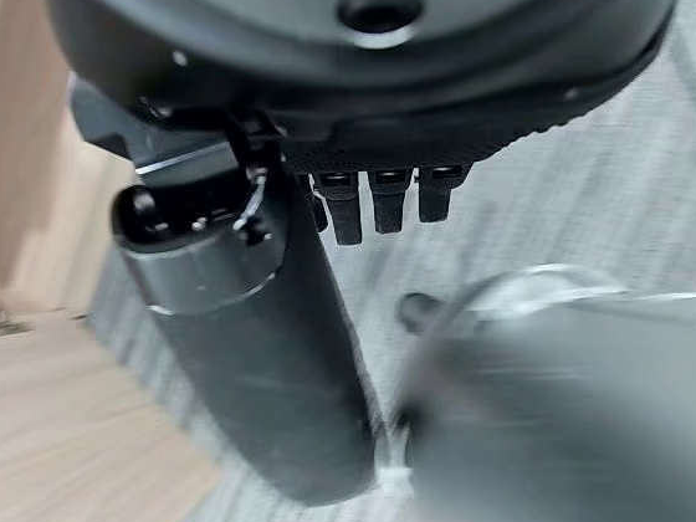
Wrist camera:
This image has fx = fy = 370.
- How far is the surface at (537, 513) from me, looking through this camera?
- 67 millimeters
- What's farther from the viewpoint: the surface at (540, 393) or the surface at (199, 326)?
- The surface at (540, 393)
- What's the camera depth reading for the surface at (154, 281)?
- 58 millimeters
